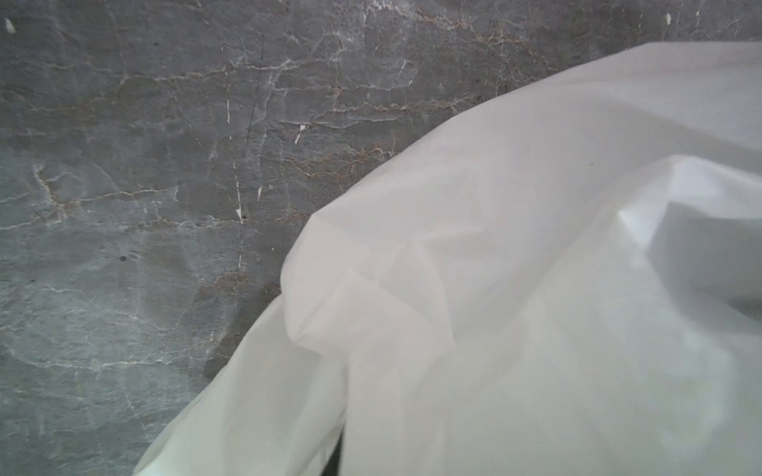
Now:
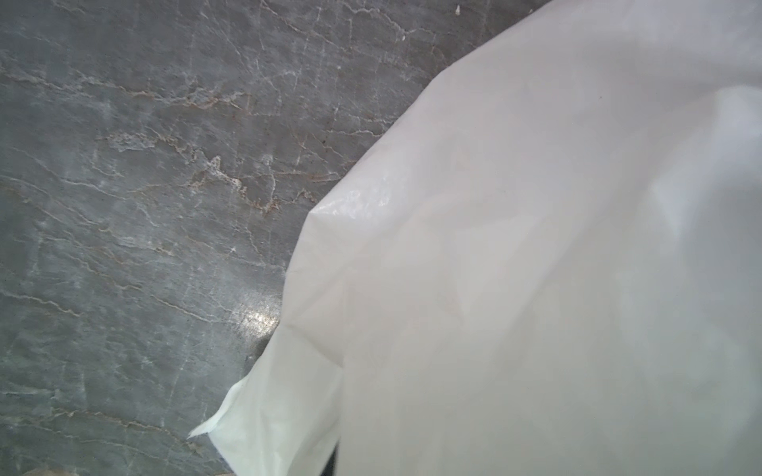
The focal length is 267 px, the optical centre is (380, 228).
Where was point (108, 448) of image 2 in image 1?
out of view
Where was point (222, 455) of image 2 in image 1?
out of view
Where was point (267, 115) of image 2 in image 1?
out of view
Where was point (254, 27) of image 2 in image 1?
out of view
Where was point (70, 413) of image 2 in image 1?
out of view
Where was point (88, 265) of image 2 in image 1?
out of view
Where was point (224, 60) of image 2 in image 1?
out of view
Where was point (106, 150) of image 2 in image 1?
out of view
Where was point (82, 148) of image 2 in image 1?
out of view
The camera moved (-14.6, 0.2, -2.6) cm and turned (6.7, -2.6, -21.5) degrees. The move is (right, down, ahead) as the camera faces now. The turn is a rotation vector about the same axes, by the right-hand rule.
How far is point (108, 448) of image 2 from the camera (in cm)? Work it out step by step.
In image 1: out of view, so can't triangulate
Estimated depth: about 13.4 cm
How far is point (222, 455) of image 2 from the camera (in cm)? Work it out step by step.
In image 1: out of view, so can't triangulate
Estimated depth: about 13.5 cm
